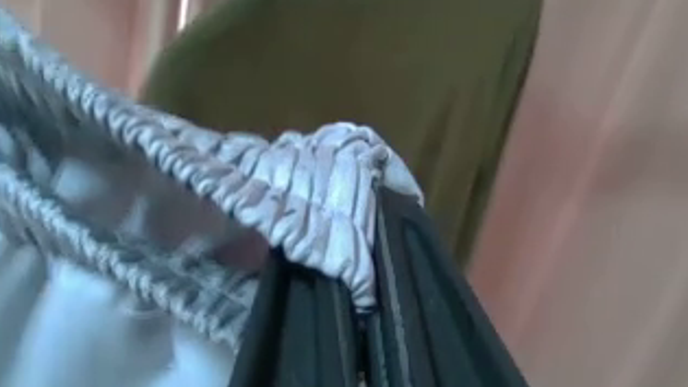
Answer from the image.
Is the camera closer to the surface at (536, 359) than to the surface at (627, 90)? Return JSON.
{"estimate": false}

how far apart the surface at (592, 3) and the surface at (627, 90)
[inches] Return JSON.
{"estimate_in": 3.5}

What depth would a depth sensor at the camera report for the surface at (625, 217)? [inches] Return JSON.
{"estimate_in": 28.5}

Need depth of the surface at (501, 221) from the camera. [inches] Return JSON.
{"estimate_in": 29.9}

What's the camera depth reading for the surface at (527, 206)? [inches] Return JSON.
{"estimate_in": 29.3}

